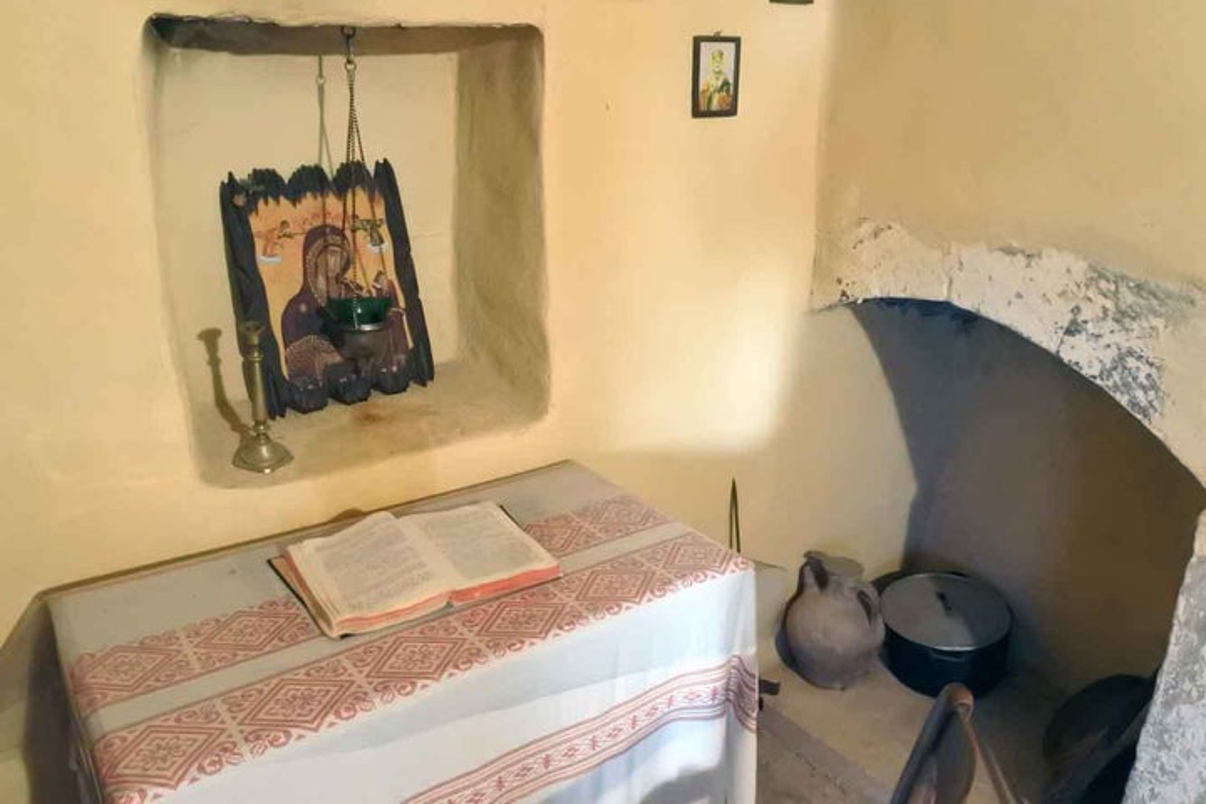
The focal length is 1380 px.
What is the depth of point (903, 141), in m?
2.323
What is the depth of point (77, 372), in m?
1.795
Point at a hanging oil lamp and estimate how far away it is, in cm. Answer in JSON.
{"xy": [357, 228], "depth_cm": 221.9}
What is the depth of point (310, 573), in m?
1.799
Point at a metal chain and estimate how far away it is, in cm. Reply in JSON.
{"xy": [349, 158], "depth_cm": 220.7}
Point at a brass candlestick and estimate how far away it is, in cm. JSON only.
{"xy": [258, 436], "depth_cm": 200.0}
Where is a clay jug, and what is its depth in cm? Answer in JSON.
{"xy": [833, 622], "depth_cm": 275.3}
